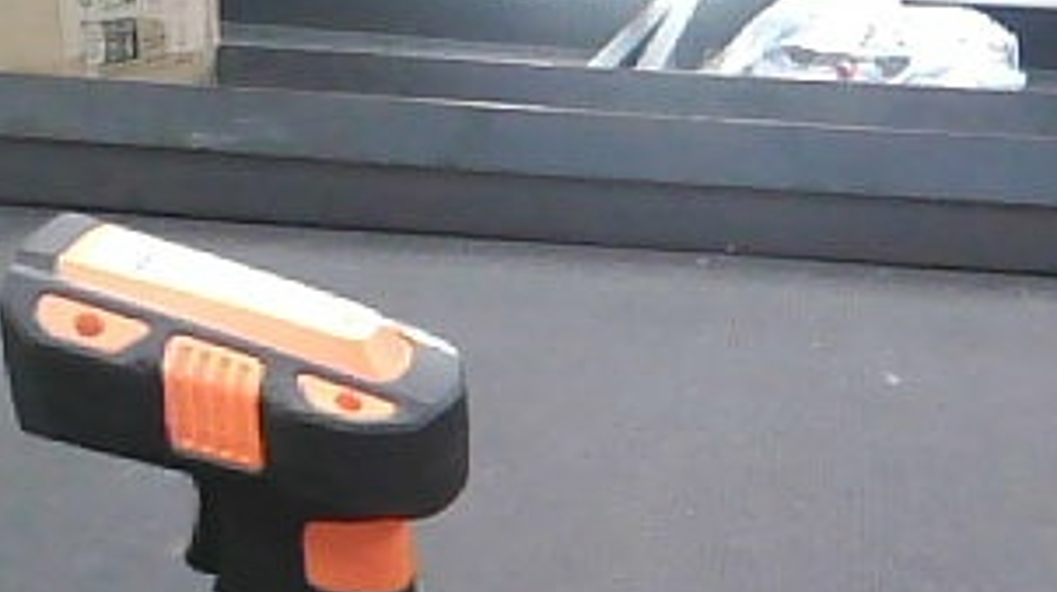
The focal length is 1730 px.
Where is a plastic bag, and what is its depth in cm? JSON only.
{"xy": [838, 29], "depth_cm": 167.7}
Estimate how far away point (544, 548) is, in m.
0.673
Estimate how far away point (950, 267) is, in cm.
99.8
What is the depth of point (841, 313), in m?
0.925
